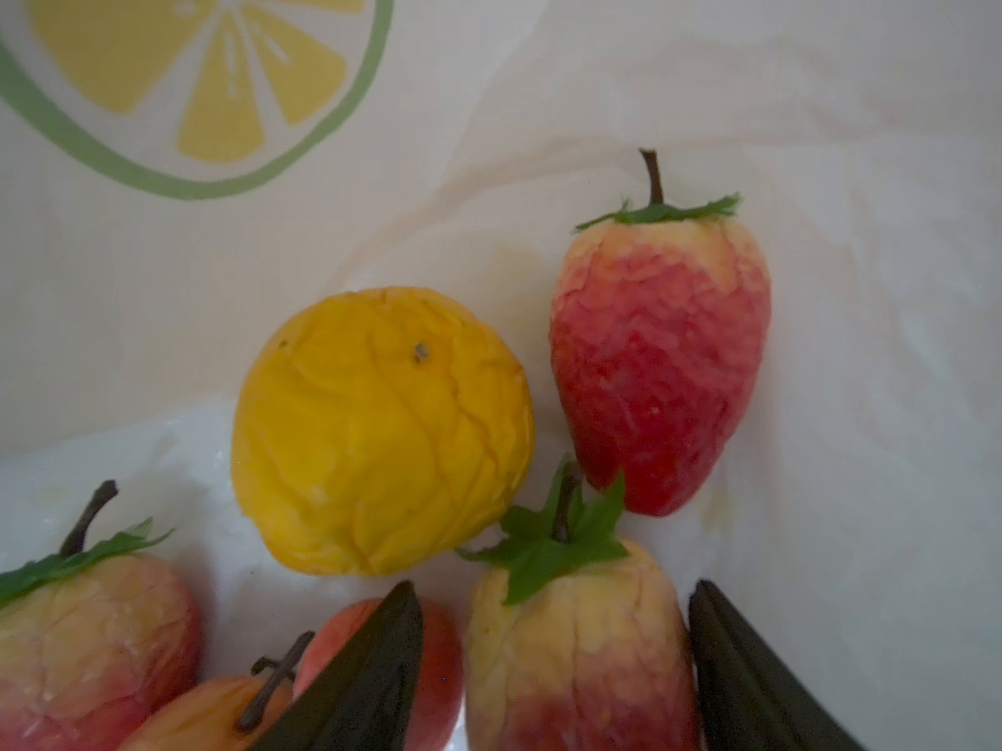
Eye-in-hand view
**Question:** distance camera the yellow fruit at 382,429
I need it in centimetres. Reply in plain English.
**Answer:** Looking through the camera, the yellow fruit at 382,429 is about 8.0 centimetres away.

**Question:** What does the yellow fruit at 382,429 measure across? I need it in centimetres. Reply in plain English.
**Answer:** A grasp on the yellow fruit at 382,429 requires a jaw opening of about 6.1 centimetres.

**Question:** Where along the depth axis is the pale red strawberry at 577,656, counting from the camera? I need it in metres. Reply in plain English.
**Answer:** The depth of the pale red strawberry at 577,656 is 0.076 metres.

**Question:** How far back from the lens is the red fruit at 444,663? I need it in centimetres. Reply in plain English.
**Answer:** The red fruit at 444,663 sits 9.7 centimetres from the camera.

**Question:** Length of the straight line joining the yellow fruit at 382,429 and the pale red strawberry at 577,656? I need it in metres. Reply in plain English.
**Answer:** The distance from the yellow fruit at 382,429 to the pale red strawberry at 577,656 is 0.053 metres.

